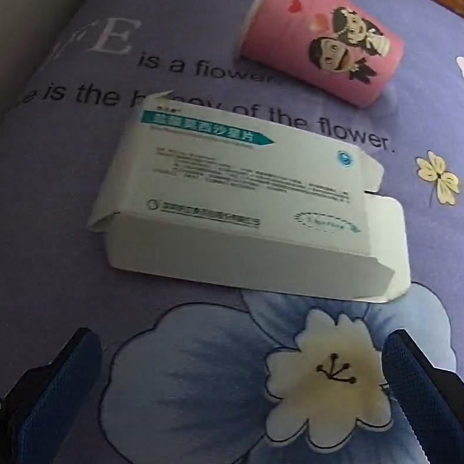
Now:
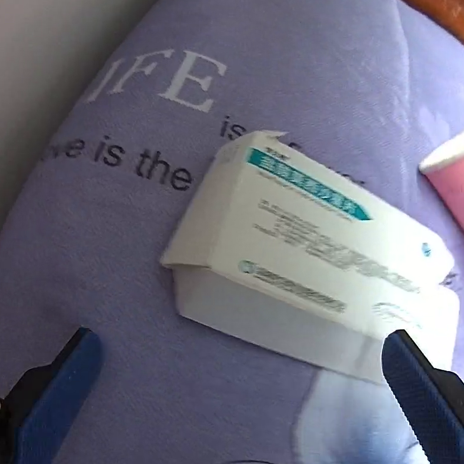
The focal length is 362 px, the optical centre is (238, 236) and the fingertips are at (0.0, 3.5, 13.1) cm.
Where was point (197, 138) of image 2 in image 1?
[121, 71]
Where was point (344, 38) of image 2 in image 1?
out of view
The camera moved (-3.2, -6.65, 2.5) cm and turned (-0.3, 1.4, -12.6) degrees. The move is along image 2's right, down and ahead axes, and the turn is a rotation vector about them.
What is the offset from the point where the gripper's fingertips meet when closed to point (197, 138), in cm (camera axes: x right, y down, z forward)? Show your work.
Match in image 1: (121, 71)
Lens distortion: too large to triangulate
Depth by eye ≈ 16.3 cm
Right of the camera = (x - centre x) × depth / focal length = (197 - 238) × 16.3 / 362 = -1.8 cm
Down from the camera = (y - centre y) × depth / focal length = (138 - 236) × 16.3 / 362 = -4.4 cm
Offset = (right, down, depth) - fingertips = (-1.8, -4.4, 16.3) - (0.0, 3.5, 13.1) = (-1.8, -7.9, 3.2) cm
Between the fingers? no
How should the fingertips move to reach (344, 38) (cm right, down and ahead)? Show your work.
Match in image 1: out of view, so can't triangulate
Depth by eye ≈ 23.4 cm
Right of the camera ≈ 7.9 cm
Down from the camera ≈ -14.8 cm
Offset = (right, down, depth) - fingertips = (7.9, -14.8, 23.4) - (0.0, 3.5, 13.1) = (7.9, -18.3, 10.3) cm
Between the fingers? no
